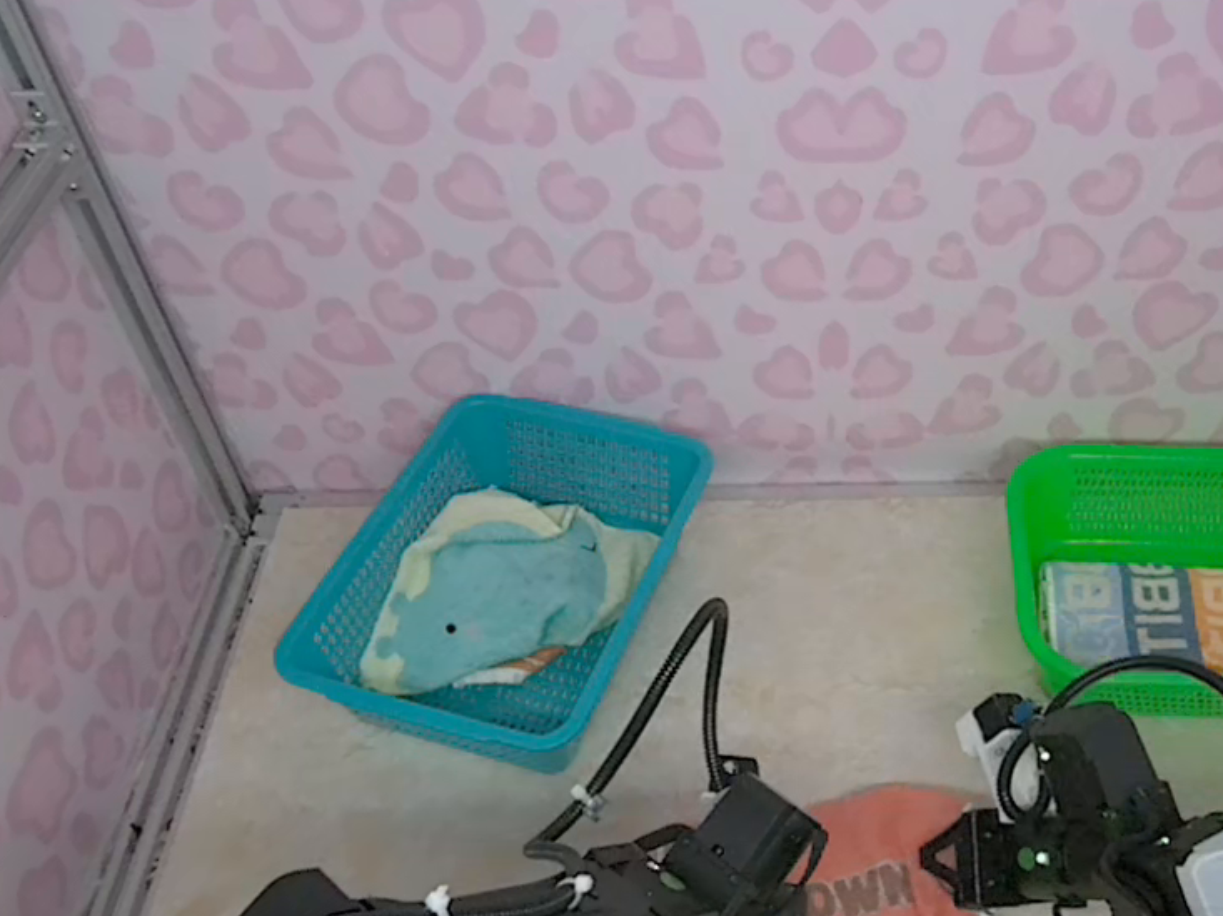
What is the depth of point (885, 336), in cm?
112.9
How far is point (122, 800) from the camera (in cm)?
107.0
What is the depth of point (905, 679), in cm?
108.9
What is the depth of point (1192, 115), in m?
0.977
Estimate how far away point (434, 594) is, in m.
1.097
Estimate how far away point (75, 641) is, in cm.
101.8
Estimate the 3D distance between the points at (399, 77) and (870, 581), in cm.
57.4
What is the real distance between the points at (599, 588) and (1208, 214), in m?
0.606
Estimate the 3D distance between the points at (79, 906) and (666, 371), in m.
0.669
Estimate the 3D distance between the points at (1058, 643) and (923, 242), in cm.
36.3
